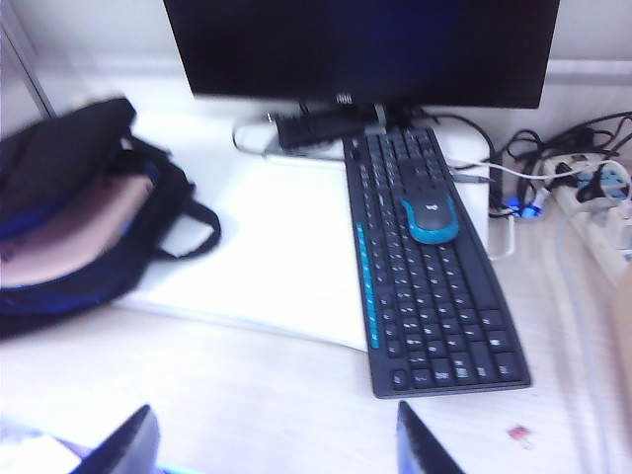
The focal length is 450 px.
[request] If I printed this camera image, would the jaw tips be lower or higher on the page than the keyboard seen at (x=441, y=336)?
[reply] lower
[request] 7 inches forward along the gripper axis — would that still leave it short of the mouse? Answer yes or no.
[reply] yes
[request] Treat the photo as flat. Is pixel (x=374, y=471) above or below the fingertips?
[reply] below
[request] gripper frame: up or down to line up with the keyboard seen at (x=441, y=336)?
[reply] down
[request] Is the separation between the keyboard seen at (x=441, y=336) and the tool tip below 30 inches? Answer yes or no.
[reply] yes
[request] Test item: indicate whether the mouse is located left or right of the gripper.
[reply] right
